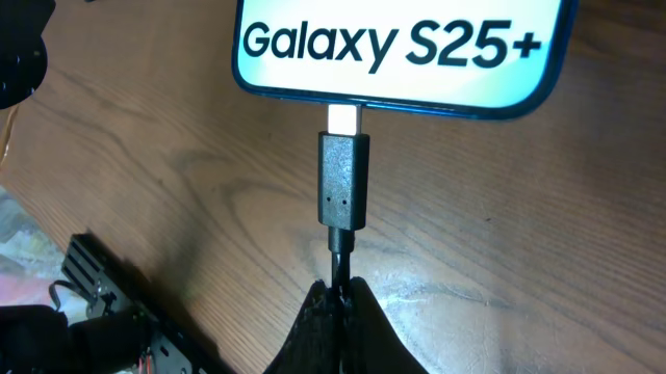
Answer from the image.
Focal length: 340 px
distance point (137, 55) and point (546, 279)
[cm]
Roughly 55.1 cm in a straight line.
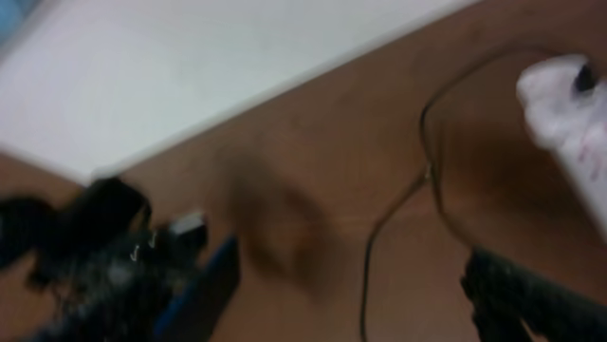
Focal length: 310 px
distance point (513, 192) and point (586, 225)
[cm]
Roughly 6.7 cm in a straight line.
